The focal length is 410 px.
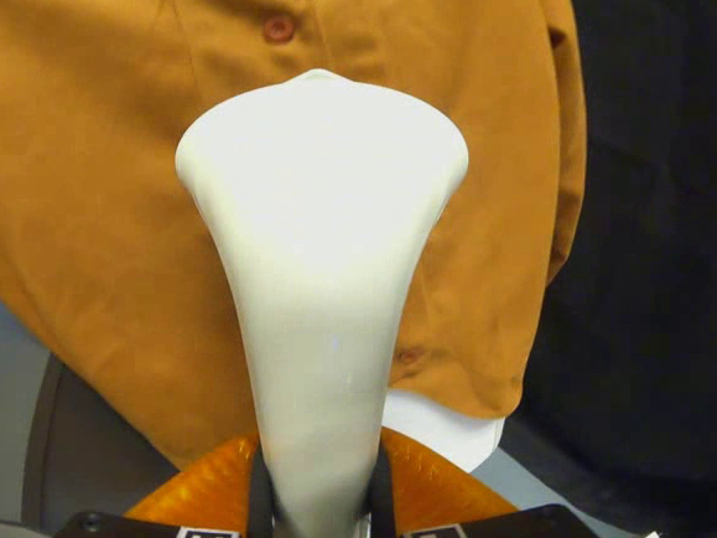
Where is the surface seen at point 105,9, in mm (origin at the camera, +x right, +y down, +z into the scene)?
(-111, -136, 119)

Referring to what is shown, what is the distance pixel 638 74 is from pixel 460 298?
535 mm

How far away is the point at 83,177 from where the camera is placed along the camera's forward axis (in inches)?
6.04

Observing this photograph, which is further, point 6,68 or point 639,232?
point 639,232

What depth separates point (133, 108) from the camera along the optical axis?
0.486ft

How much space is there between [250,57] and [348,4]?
0.057 meters

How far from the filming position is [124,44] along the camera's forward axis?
0.434ft

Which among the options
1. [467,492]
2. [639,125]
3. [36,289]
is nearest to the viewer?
[467,492]

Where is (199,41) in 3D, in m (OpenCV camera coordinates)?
(-0.067, -0.115, 0.142)

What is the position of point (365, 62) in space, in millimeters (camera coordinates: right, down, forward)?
(6, -113, 172)

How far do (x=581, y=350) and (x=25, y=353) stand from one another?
79.9 cm

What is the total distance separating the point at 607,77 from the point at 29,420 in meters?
0.803

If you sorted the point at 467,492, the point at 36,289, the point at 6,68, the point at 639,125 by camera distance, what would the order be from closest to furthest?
1. the point at 467,492
2. the point at 6,68
3. the point at 36,289
4. the point at 639,125

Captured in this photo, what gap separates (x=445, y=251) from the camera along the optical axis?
245mm

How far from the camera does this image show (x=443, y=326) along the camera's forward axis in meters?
0.283

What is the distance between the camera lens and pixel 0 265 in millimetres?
161

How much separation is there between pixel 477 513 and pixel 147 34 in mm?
232

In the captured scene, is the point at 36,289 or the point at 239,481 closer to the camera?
the point at 239,481

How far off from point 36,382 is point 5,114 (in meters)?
0.174

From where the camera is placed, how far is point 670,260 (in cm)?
47.8

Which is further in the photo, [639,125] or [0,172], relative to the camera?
[639,125]

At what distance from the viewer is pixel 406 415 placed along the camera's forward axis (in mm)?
338

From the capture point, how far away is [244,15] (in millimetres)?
144
